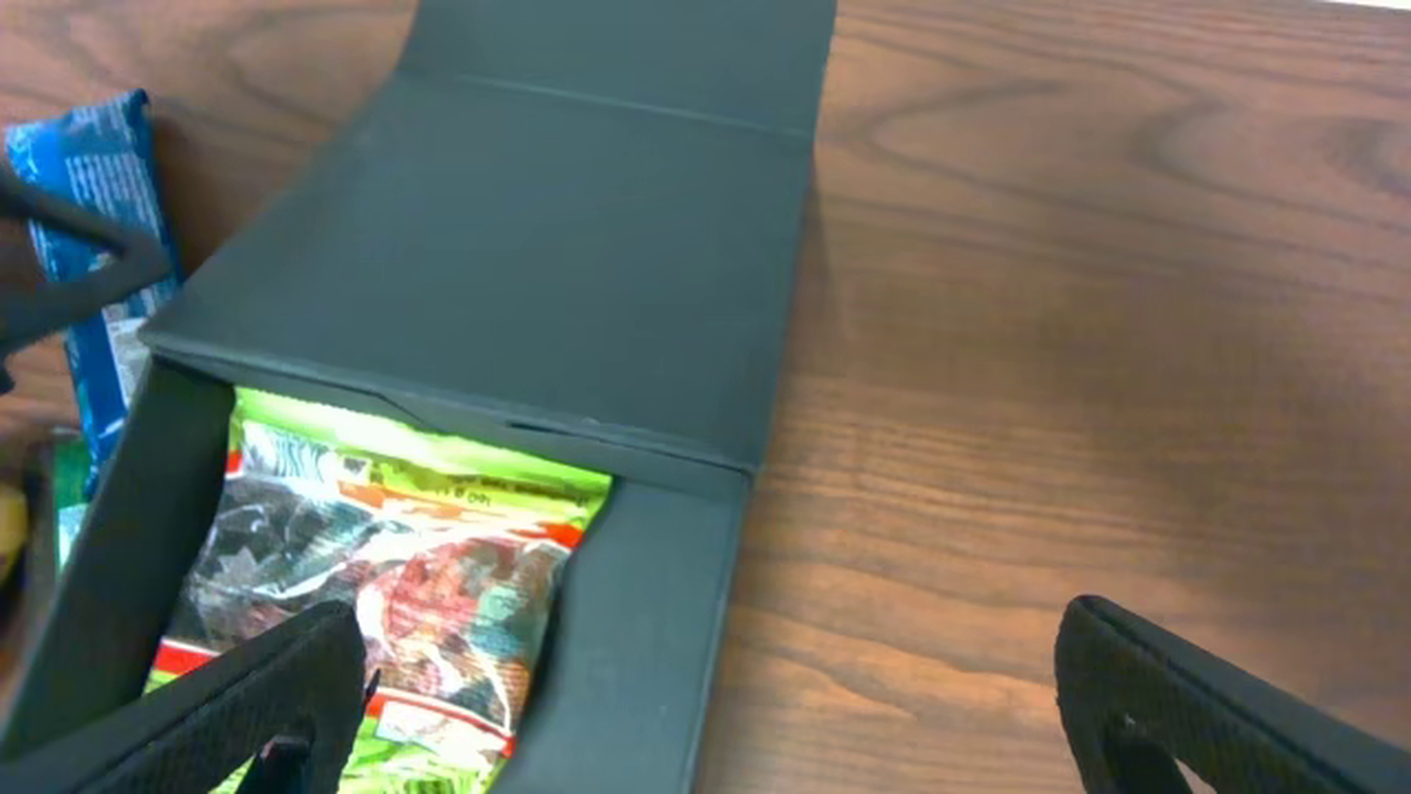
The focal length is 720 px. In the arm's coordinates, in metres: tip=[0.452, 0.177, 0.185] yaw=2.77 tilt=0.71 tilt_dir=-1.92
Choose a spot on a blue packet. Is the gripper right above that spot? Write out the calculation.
Blue packet: pixel (80, 153)
Going straight down, the gripper lands at: (709, 617)
Error right in the picture ~ -0.260 m
Error up in the picture ~ 0.180 m
Picture right, in the arm's axes = (cos(yaw), sin(yaw)) = (cos(2.77), sin(2.77)) = (-0.932, 0.363)
Picture up, in the arm's axes = (-sin(yaw), cos(yaw)) = (-0.363, -0.932)
Move = error right * picture right + error up * picture up = -0.260 * (-0.932, 0.363) + 0.180 * (-0.363, -0.932) = (0.177, -0.262) m
New position = tip + move = (0.452, 0.177) + (0.177, -0.262) = (0.629, -0.085) m
Distance to move = sqrt(0.177**2 + (-0.262)**2) = 0.316 m
Lined up (within 0.02 m)? 0.316 >= 0.02, so no
